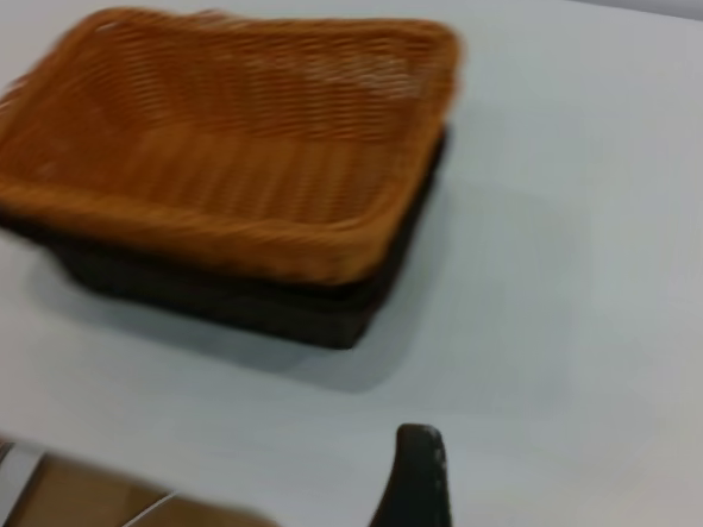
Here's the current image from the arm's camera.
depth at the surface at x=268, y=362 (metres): 0.517
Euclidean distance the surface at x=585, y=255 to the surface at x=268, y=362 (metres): 0.253
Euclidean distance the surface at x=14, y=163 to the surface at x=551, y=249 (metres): 0.393
